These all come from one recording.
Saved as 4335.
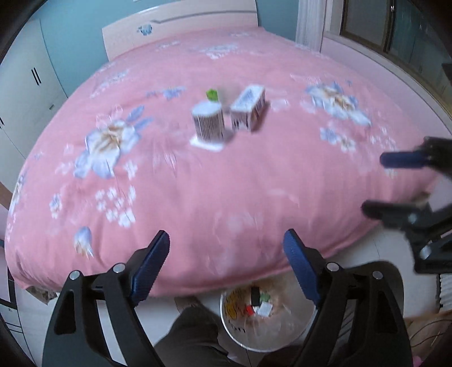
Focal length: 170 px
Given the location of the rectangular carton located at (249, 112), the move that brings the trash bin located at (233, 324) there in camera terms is 17 mm to the right, 517 mm up and 111 mm back.
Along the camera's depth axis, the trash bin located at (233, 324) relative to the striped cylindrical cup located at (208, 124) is farther.
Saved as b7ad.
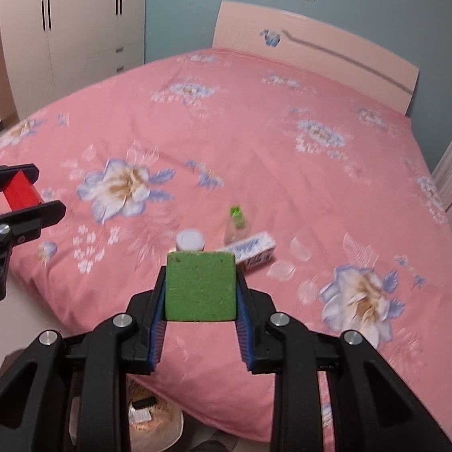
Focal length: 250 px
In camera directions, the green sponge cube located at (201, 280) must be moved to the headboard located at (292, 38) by 762 mm to the right, 1463 mm up and 1438 mm forward.
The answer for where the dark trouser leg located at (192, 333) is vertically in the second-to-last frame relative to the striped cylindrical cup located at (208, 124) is down.
